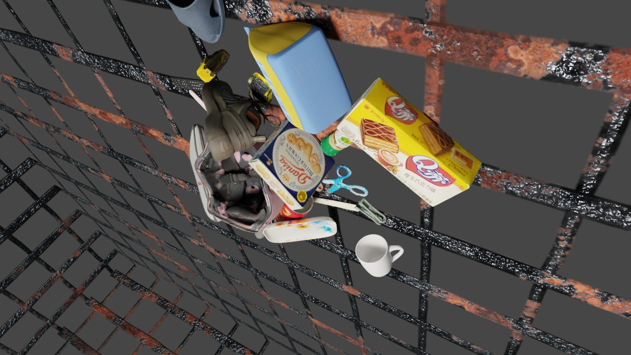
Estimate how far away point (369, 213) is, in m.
1.026
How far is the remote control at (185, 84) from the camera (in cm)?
105.9
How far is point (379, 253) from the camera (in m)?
1.090
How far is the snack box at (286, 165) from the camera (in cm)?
93.9
